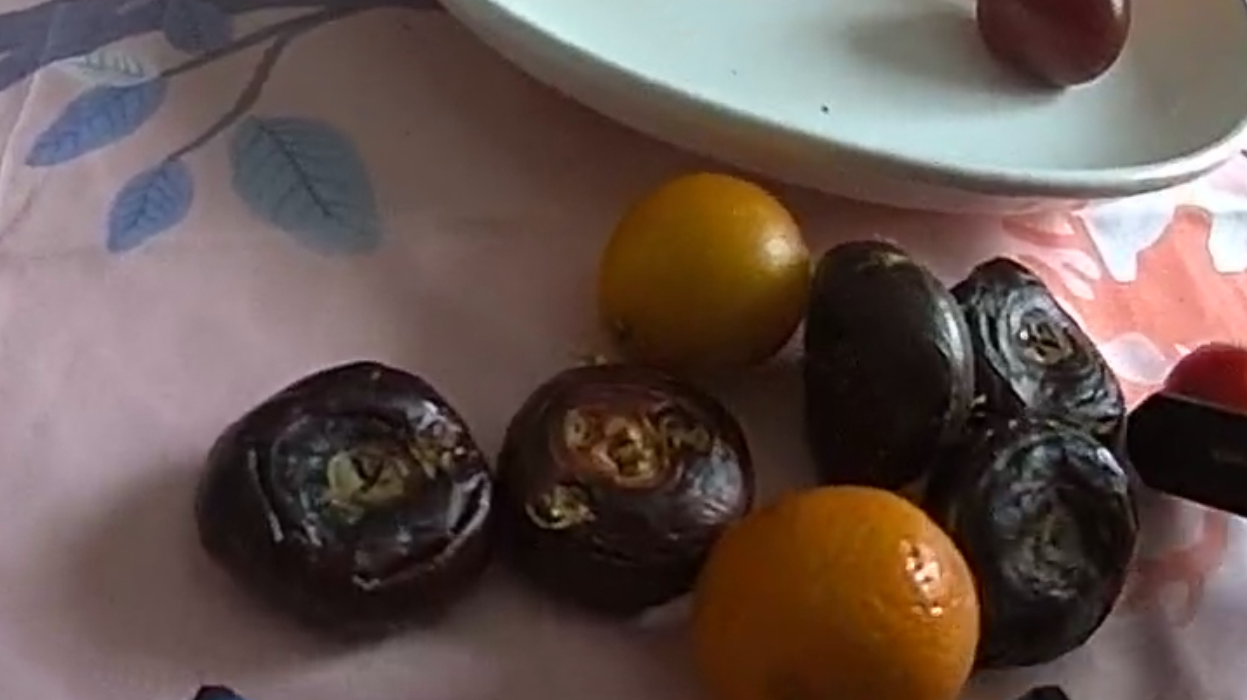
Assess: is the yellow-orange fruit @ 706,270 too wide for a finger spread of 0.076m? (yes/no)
no
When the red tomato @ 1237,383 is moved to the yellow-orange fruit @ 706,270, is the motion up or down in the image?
up
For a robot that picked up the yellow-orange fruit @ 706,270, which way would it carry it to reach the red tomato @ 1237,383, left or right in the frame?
right
